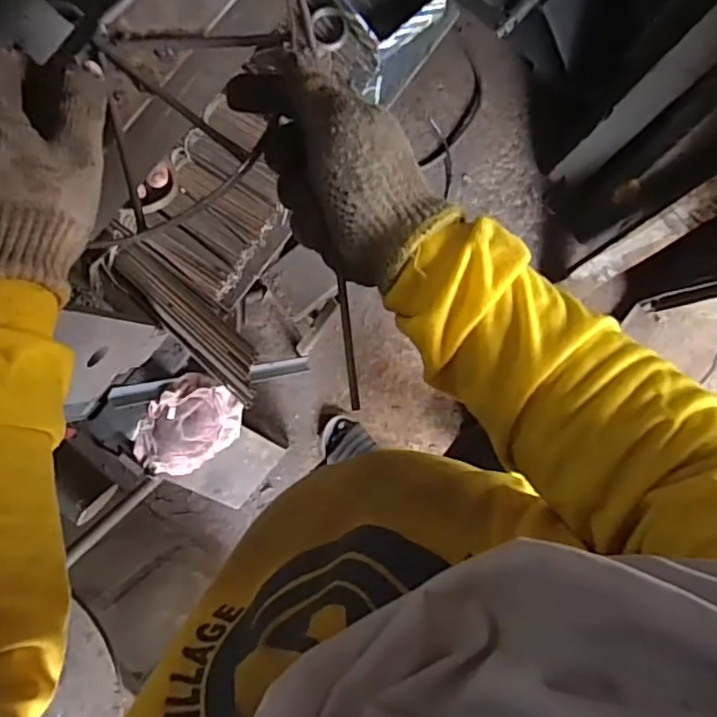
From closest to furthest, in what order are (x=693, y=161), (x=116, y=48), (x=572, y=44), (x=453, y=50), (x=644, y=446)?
1. (x=644, y=446)
2. (x=116, y=48)
3. (x=693, y=161)
4. (x=572, y=44)
5. (x=453, y=50)

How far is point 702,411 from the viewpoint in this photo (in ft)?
1.022

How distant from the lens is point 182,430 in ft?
3.568

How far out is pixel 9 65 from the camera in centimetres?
35.0

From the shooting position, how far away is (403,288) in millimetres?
337

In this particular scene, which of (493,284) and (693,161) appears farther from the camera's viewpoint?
(693,161)

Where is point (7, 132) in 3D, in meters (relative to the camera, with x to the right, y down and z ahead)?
(-0.180, -0.116, 0.322)

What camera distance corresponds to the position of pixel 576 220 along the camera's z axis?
4.164 ft

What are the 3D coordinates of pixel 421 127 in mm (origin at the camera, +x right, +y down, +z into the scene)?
(132, -487, 1329)

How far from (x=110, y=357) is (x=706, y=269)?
0.920 m

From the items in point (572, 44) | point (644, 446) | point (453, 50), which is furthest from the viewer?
point (453, 50)

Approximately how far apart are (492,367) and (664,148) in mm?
899

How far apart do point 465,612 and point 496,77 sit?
1292mm

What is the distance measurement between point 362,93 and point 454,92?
0.464m

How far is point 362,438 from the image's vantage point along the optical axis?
1.320m

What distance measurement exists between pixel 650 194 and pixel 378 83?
52.1 centimetres

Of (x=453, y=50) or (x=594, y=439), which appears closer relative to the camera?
(x=594, y=439)

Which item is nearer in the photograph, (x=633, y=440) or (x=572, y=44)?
(x=633, y=440)

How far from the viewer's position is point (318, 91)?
334mm

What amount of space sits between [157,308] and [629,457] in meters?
0.751

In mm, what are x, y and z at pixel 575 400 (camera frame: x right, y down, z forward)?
(111, 21, 323)

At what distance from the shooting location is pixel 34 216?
324mm

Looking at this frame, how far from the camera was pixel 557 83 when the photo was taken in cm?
123.9
